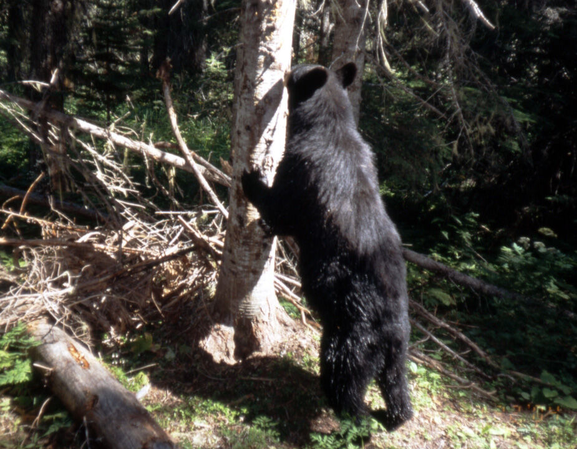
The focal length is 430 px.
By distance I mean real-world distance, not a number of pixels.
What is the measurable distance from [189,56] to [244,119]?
11.5 metres

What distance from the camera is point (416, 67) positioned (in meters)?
7.70

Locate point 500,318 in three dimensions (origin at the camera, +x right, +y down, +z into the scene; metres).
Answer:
(2.95, 1.31, 6.04)

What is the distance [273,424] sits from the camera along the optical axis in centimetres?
347

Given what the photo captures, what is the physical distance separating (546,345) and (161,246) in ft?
15.9

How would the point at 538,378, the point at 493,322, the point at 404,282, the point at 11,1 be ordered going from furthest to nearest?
the point at 11,1
the point at 493,322
the point at 538,378
the point at 404,282

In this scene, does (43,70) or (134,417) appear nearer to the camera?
(134,417)

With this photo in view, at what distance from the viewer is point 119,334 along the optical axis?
4395 millimetres

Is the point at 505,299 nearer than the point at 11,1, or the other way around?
the point at 505,299

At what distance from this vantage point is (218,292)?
4328 millimetres

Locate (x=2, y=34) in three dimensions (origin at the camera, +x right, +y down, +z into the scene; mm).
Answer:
(-7307, -4847, 11078)

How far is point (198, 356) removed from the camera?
4176 mm

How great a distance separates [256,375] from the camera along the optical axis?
13.2 ft

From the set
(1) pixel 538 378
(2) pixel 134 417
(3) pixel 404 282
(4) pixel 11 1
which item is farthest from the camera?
(4) pixel 11 1

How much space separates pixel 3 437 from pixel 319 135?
3.35 meters

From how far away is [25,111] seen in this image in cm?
748

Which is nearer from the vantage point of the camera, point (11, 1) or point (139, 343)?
point (139, 343)

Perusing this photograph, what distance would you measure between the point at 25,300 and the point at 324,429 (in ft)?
10.2

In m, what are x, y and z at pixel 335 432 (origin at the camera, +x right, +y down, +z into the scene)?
(0.36, 1.61, 3.36)

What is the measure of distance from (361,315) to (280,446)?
1193 mm

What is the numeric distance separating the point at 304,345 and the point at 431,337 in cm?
149

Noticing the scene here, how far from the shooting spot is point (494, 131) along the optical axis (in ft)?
22.2

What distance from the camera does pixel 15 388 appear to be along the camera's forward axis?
143 inches
